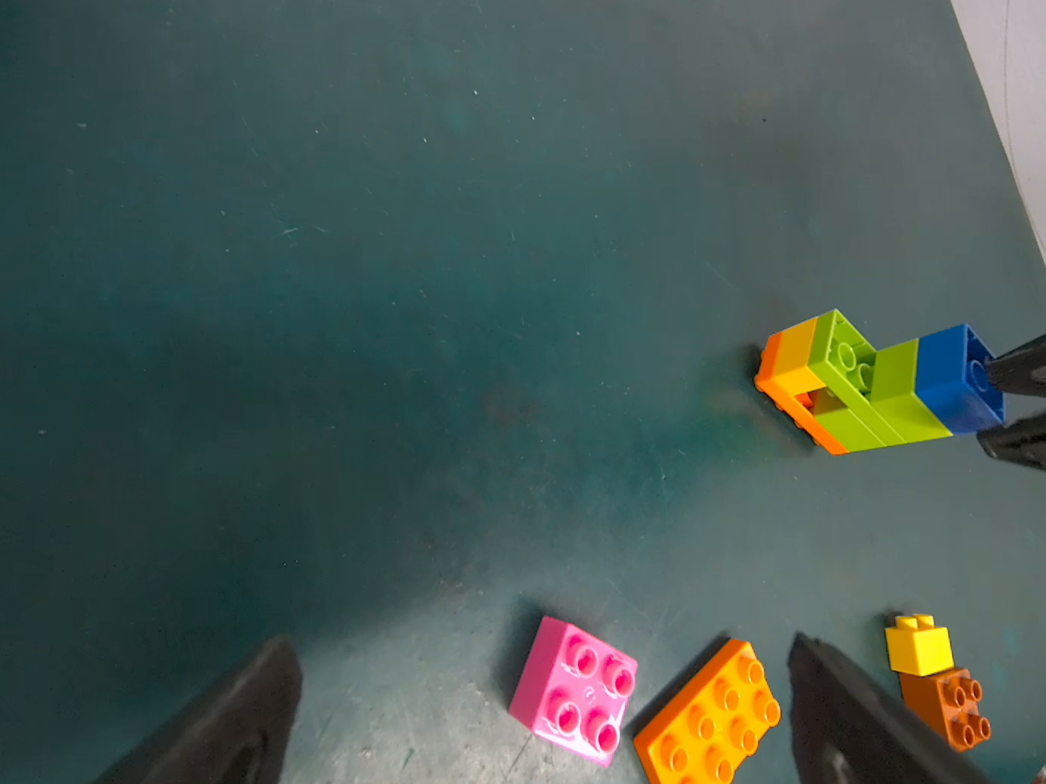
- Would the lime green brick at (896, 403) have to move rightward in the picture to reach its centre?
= no
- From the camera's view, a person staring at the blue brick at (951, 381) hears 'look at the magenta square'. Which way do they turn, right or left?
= left
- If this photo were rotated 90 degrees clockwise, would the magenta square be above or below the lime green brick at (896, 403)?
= above
